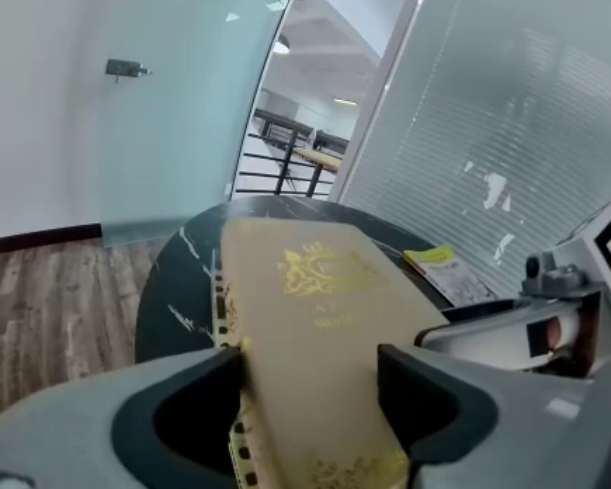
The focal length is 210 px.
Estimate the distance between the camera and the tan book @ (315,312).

11.2 centimeters

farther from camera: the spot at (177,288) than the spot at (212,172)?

Nope

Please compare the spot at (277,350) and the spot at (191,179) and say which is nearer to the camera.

The spot at (277,350)

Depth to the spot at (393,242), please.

54.8 centimeters

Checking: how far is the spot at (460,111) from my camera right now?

55.0 centimeters

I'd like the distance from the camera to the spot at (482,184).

54.8 centimeters

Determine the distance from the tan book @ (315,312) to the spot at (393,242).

49.7 centimeters

